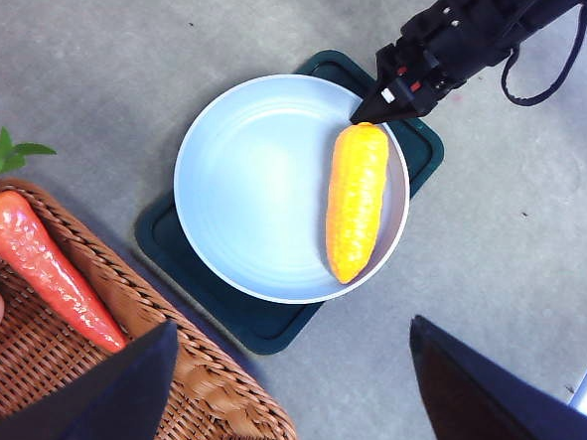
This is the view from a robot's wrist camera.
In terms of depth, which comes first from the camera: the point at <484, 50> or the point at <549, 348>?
When the point at <484, 50> and the point at <549, 348> are compared by distance to the camera, the closer is the point at <484, 50>.
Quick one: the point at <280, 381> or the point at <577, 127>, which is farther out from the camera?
Between the point at <577, 127> and the point at <280, 381>, the more distant from the lens is the point at <577, 127>.
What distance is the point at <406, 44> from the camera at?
From the lens, the point at <406, 44> is about 36 cm away.
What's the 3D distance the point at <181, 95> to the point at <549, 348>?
The point at <181, 95> and the point at <549, 348> are 41 cm apart.
